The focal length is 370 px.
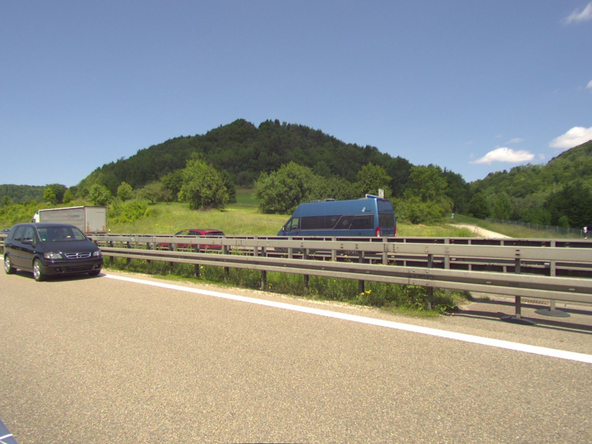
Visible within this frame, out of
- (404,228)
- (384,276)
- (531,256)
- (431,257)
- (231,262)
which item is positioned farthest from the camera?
(404,228)

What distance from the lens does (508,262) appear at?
7.30 metres

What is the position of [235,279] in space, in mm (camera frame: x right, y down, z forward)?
(-1596, 1454, 9578)

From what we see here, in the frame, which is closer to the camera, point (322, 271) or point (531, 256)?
point (531, 256)

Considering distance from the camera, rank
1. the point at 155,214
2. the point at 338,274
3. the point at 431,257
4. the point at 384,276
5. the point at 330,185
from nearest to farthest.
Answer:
1. the point at 384,276
2. the point at 338,274
3. the point at 431,257
4. the point at 155,214
5. the point at 330,185

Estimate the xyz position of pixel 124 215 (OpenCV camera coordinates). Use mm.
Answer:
(-30127, -1160, 62594)

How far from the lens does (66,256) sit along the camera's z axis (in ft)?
33.5

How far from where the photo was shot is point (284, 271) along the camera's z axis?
26.7 feet

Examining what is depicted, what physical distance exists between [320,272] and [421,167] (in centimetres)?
7101

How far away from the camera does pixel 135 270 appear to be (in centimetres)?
1255

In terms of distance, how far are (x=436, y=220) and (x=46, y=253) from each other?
46.2 ft

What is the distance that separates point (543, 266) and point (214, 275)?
24.3 ft

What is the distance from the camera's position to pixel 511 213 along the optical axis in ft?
243

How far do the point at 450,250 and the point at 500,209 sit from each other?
252ft

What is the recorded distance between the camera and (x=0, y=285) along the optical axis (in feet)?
30.4

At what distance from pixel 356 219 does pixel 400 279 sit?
11.6m

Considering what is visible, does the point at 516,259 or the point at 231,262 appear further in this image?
the point at 231,262

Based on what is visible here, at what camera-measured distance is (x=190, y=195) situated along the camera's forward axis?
76961 mm

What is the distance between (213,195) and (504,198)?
5731 centimetres

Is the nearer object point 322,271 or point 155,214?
point 322,271

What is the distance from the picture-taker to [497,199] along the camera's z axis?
2952 inches

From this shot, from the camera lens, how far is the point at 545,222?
8378 centimetres

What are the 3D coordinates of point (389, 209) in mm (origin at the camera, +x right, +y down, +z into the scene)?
(3938, -515, 15989)
